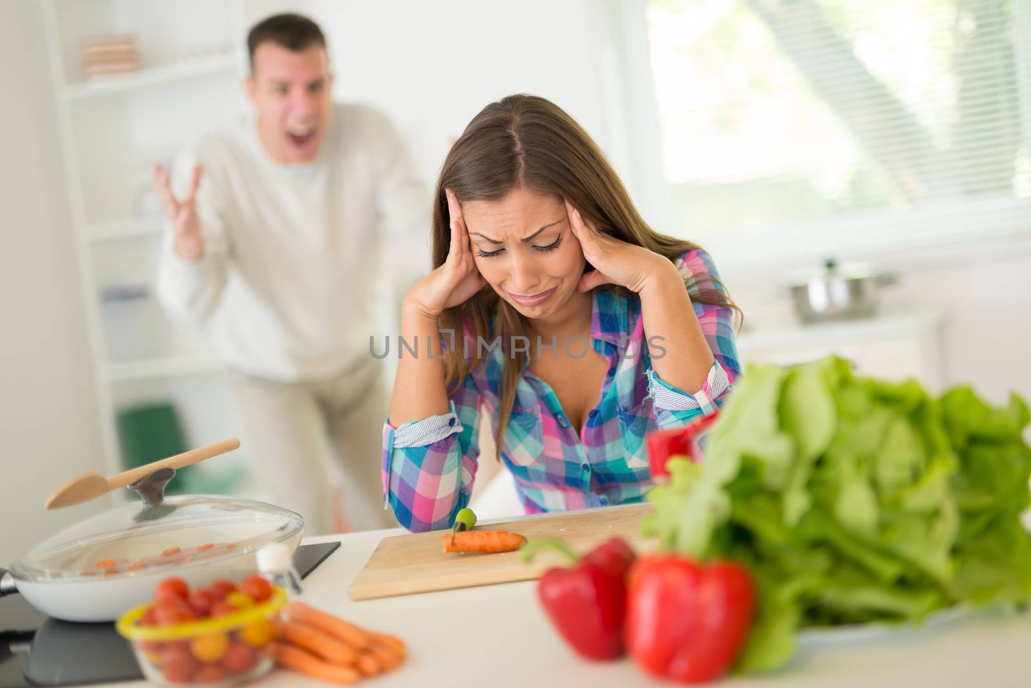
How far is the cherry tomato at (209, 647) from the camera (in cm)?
78.4
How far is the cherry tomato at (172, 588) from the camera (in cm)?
83.4
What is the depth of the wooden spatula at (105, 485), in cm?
111.7
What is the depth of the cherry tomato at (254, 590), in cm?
84.4
